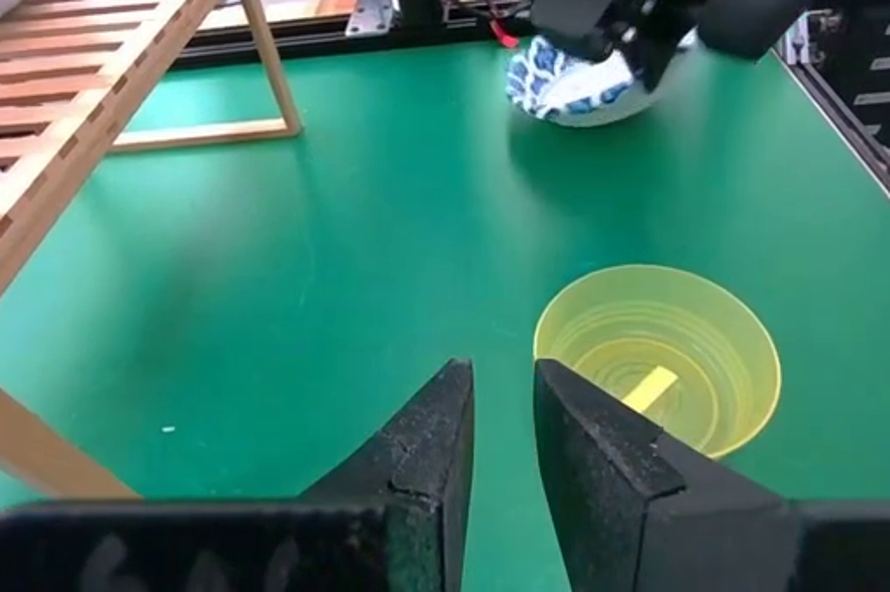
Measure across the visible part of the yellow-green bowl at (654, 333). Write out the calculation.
Real size ≈ 12.0 cm
Edges: (566, 286), (774, 406)
Apparent size = √((774 - 566)² + (406 - 286)²) = 240 px
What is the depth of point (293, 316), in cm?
40.5
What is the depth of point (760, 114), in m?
0.517
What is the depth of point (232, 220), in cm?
48.5
